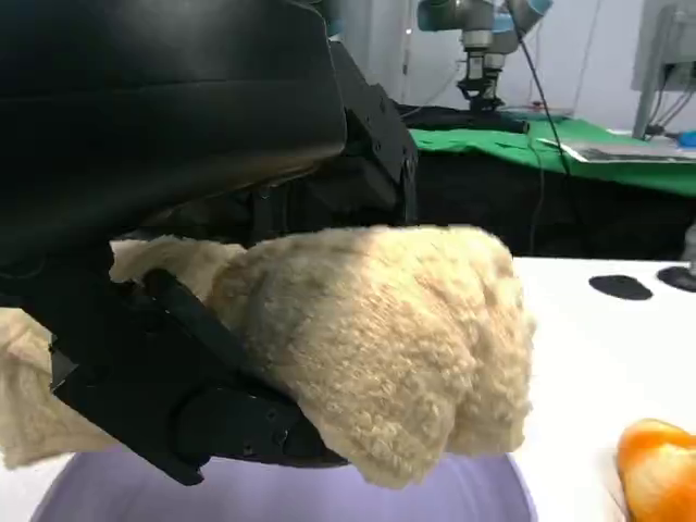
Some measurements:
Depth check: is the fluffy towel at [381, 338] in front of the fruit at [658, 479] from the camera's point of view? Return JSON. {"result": true}
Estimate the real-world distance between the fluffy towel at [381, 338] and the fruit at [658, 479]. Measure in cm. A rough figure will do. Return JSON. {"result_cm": 17}
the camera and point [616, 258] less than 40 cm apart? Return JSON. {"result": false}
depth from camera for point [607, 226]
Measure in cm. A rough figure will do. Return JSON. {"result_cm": 69}
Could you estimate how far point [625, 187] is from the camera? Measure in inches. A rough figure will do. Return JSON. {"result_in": 26}
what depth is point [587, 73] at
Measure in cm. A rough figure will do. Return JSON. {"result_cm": 168}
